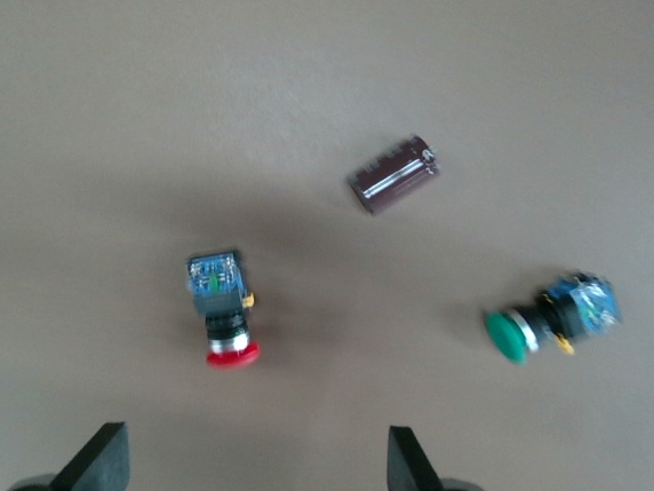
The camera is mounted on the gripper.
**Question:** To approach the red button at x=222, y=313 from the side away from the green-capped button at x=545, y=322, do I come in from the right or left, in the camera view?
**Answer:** Left.

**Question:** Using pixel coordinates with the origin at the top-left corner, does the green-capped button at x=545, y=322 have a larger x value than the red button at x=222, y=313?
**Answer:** Yes.

